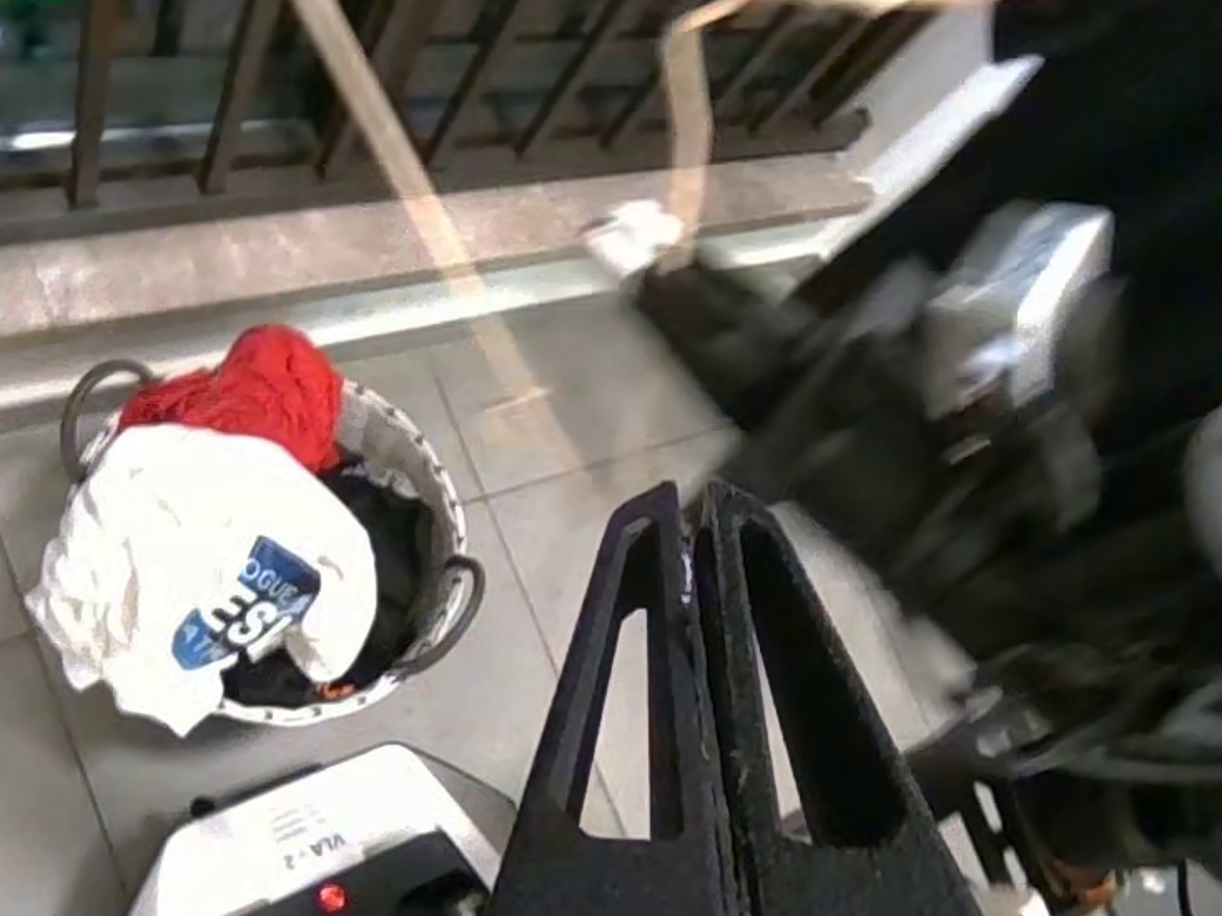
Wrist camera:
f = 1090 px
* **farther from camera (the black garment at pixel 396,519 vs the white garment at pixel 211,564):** The black garment
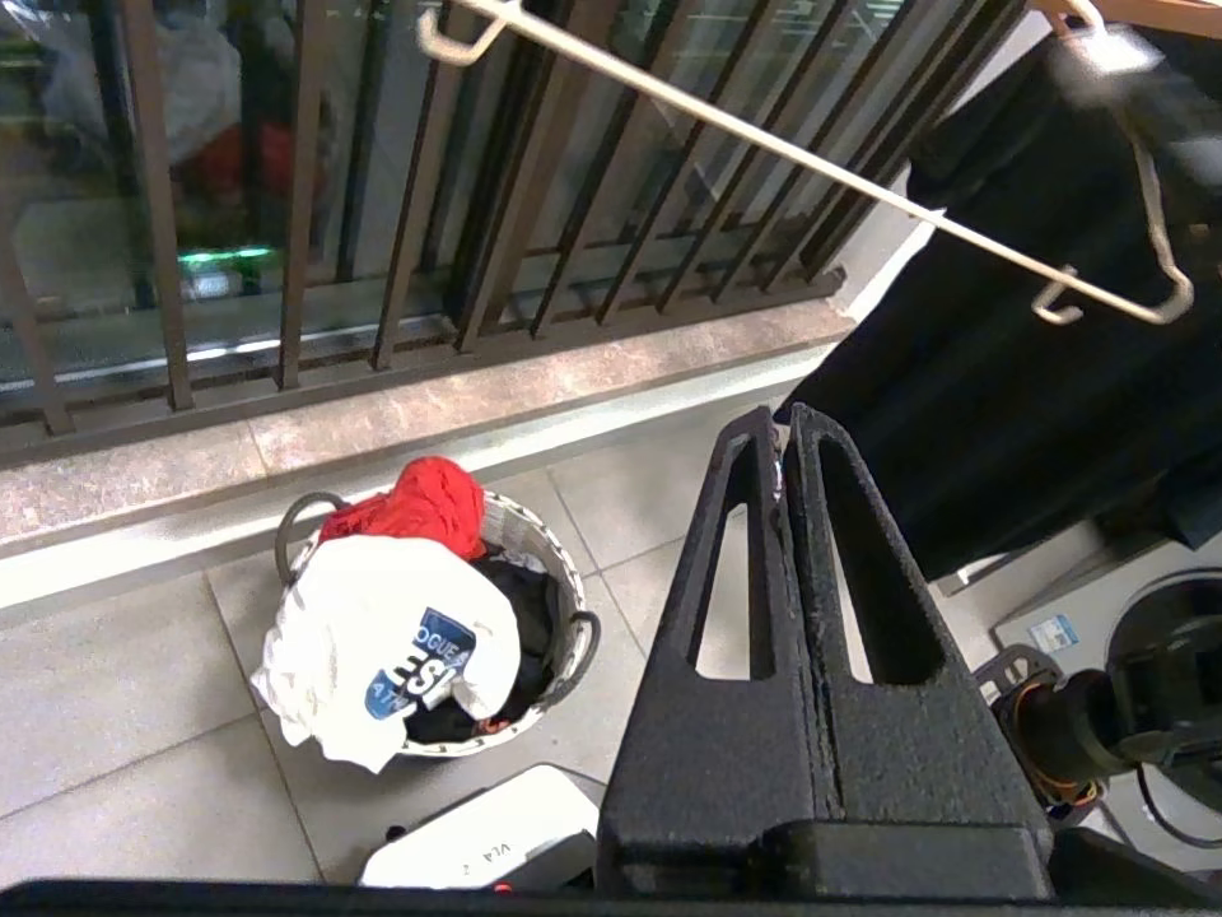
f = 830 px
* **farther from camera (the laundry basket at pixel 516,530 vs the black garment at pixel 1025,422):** The laundry basket
